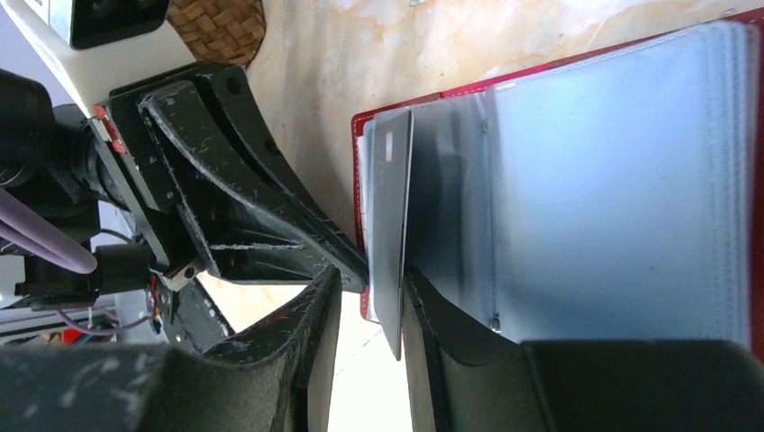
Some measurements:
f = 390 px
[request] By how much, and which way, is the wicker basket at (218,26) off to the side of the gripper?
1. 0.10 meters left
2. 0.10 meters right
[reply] 1
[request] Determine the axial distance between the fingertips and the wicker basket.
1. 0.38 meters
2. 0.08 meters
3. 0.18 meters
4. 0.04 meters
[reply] 3
